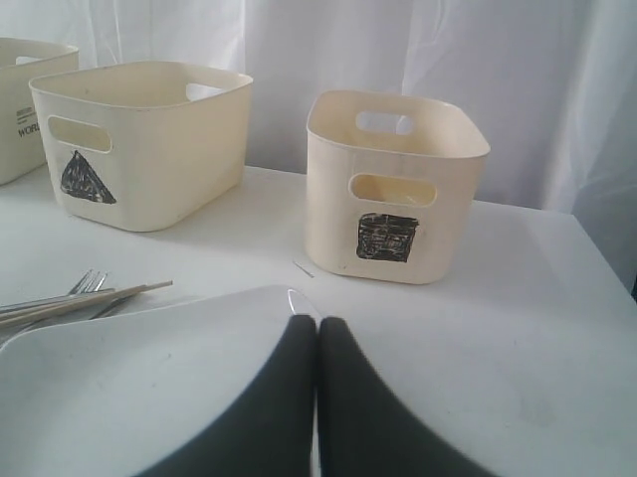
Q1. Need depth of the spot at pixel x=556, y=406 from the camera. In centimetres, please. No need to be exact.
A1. The camera is 37 cm from the spot at pixel x=556, y=406.

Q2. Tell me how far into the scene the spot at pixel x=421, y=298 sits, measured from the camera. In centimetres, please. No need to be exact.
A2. Maybe 49 cm.

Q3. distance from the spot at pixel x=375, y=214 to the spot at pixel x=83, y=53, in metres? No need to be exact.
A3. Looks like 0.62 m.

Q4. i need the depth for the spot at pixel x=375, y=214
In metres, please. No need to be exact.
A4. 0.47 m.

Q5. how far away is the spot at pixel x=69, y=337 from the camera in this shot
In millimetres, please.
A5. Estimated at 386 mm.

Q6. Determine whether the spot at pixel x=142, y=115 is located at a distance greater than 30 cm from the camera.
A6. Yes

